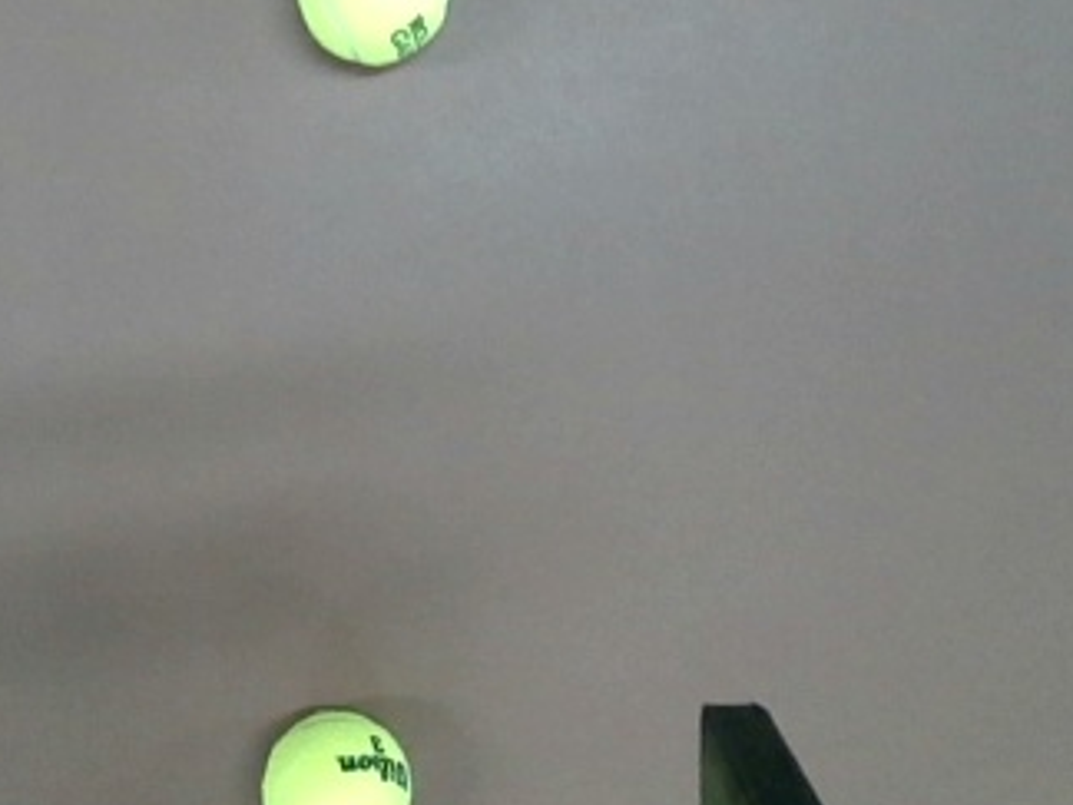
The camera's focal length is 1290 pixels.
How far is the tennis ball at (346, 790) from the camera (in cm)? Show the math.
Actual size ≈ 6.5 cm
Edge pixels: (263, 790), (408, 790)
Apparent size = 408 − 263 = 145 px
Depth = focal length × actual size ÷ apparent size = 1290 × 6.5 ÷ 145 = 57.8 cm
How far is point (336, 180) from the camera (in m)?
0.605
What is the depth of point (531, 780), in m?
0.618
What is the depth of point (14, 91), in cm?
59.9
